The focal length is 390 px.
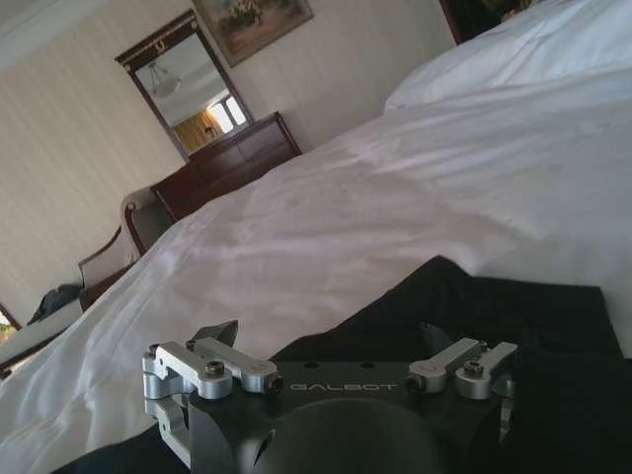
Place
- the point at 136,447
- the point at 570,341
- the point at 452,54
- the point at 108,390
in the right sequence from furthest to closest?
the point at 452,54, the point at 108,390, the point at 136,447, the point at 570,341

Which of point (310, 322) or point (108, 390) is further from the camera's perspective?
point (108, 390)

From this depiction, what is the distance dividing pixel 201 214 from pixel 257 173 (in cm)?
181.9

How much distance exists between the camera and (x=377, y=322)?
224 millimetres

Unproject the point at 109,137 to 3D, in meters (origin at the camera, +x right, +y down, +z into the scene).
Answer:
(-1.775, -0.896, 3.370)

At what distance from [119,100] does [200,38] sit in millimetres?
878

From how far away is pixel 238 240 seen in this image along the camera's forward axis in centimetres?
64.4

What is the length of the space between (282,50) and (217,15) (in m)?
0.59

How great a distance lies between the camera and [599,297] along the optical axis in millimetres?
171

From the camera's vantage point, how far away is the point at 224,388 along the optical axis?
116mm

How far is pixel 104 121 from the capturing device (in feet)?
10.93

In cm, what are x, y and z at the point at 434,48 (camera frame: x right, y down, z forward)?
(103.5, -161.4, 324.3)

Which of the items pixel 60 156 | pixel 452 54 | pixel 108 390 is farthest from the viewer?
pixel 60 156

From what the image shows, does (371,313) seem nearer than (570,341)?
No

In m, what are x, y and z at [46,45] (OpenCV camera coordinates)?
(-2.177, -1.598, 3.156)

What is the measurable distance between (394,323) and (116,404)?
0.26m

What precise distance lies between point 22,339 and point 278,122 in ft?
8.98

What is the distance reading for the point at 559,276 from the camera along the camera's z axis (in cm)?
19.8

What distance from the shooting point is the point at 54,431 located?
0.33 metres

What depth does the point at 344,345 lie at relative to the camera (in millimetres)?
219

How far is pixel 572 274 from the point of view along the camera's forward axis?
0.19 meters

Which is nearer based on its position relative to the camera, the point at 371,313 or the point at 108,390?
the point at 371,313

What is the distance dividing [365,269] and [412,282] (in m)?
0.09
